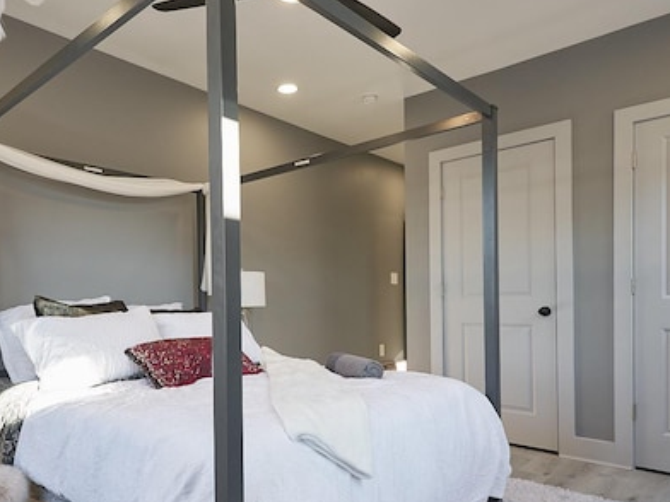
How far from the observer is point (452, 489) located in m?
1.89

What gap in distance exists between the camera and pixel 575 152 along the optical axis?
338cm

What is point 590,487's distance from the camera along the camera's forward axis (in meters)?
2.70

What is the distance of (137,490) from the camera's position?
1.43m

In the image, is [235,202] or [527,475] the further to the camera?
[527,475]

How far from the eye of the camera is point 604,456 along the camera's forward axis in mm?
3110

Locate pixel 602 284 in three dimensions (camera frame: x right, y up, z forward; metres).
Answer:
(1.69, -0.22, 3.22)

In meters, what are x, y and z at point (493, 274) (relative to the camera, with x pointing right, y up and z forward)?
(0.73, -0.11, 2.36)

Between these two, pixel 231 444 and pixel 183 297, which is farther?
pixel 183 297

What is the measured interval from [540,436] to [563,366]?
52 centimetres

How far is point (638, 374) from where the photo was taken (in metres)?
3.05

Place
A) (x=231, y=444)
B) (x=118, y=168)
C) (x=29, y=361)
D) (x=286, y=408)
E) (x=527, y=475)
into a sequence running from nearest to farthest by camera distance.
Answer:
(x=231, y=444) → (x=286, y=408) → (x=29, y=361) → (x=527, y=475) → (x=118, y=168)

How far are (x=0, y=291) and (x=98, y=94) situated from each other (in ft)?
4.54

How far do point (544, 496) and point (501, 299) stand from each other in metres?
1.44

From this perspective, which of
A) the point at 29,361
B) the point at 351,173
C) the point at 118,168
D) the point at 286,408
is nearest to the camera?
the point at 286,408

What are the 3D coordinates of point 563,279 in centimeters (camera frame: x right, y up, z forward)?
(150, -19, 335)

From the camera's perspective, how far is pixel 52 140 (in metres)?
3.17

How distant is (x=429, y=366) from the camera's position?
394cm

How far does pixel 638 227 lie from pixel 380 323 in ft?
9.69

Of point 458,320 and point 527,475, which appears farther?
point 458,320

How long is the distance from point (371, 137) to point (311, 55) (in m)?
1.78

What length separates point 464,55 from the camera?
3.57 m

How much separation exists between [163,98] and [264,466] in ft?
10.2
